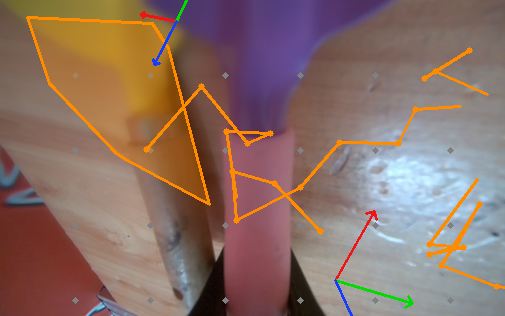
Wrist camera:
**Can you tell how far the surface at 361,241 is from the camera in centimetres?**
Somewhere near 7.8 centimeters.

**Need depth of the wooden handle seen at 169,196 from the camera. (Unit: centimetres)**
Approximately 6.8 centimeters.

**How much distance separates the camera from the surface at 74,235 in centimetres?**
About 16.7 centimeters.

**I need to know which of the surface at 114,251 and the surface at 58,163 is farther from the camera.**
My answer is the surface at 114,251.

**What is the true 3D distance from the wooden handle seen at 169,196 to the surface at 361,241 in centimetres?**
approx 8.3 centimeters

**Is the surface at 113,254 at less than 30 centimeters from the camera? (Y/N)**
Y

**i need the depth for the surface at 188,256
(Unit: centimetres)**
I'd estimate 7.6 centimeters.

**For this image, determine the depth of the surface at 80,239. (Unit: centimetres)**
Somewhere near 16.9 centimeters.

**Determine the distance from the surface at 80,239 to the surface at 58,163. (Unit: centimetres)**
My estimate is 9.7 centimeters.

